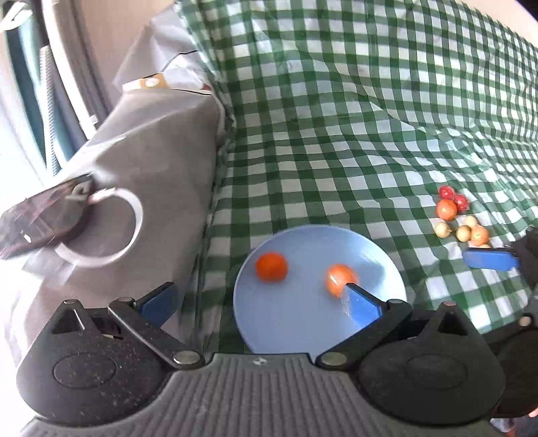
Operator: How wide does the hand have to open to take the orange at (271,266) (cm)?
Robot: 3.8 cm
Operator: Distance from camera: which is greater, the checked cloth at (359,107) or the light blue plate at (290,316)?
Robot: the checked cloth
